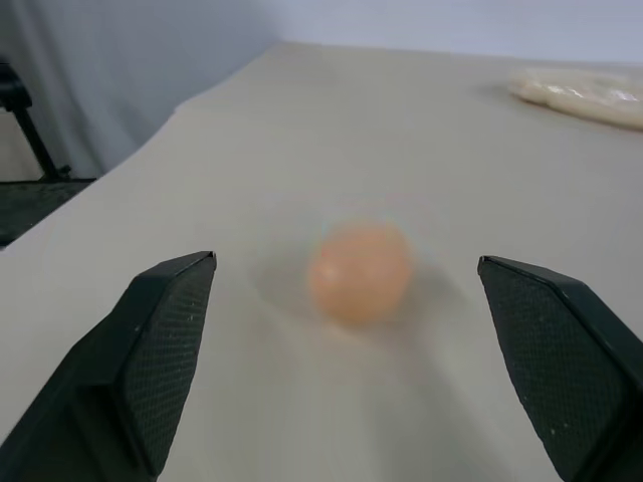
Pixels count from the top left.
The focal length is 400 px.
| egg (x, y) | [360, 270] |
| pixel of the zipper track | Not visible |
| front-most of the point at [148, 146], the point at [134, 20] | point at [148, 146] |
